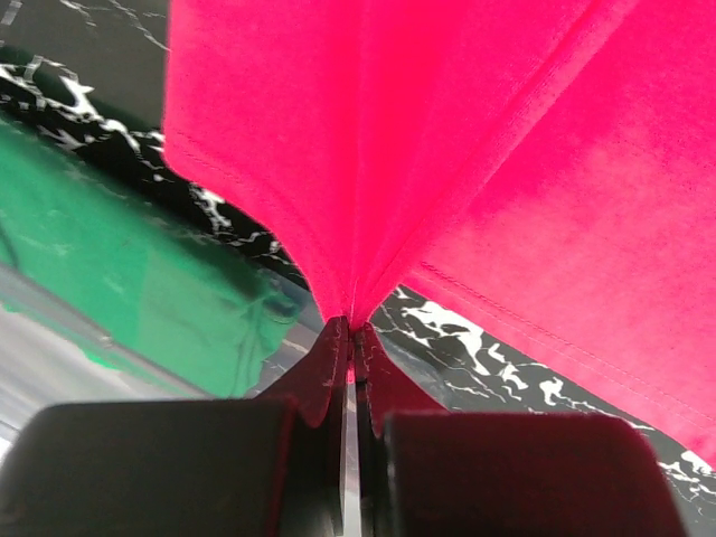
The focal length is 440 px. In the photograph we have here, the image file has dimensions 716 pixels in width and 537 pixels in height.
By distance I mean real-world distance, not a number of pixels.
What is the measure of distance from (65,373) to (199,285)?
27.5 centimetres

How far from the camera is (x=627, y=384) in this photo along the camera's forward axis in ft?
0.64

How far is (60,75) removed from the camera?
0.19 meters

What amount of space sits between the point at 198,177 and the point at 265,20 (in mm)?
73

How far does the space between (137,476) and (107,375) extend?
1.404ft

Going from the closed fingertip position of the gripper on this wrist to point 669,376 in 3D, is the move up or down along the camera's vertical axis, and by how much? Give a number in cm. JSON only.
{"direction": "down", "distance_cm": 2.5}

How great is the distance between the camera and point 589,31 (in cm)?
11.2

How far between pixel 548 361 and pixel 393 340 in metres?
0.08

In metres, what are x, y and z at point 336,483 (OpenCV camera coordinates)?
(-0.003, 0.029, 0.061)

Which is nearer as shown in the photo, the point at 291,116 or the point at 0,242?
the point at 291,116

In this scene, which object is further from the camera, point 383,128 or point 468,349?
point 468,349

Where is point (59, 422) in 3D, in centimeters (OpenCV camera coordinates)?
(-2.3, 1.1, 3.3)

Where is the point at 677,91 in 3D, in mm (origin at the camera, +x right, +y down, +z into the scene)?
(85, -49, 116)

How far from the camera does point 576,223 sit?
152mm

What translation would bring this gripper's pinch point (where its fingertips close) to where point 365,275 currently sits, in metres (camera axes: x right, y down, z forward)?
(0.004, -0.018, 0.006)

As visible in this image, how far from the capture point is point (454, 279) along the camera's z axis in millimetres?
190

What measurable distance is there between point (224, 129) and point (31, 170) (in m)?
0.11

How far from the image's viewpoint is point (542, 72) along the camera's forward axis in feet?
0.39

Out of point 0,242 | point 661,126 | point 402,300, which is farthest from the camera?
point 0,242

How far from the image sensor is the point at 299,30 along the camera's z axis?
5.51 inches

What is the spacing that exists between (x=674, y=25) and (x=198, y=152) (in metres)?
0.16

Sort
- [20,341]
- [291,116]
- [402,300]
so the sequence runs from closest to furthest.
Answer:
[291,116] < [402,300] < [20,341]

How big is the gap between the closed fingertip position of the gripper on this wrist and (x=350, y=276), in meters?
0.02

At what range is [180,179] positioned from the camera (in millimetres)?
208

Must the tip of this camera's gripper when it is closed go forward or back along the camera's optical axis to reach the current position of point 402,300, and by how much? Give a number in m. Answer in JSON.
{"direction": "forward", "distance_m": 0.063}

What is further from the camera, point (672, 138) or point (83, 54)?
point (83, 54)

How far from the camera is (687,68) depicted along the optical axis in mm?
112
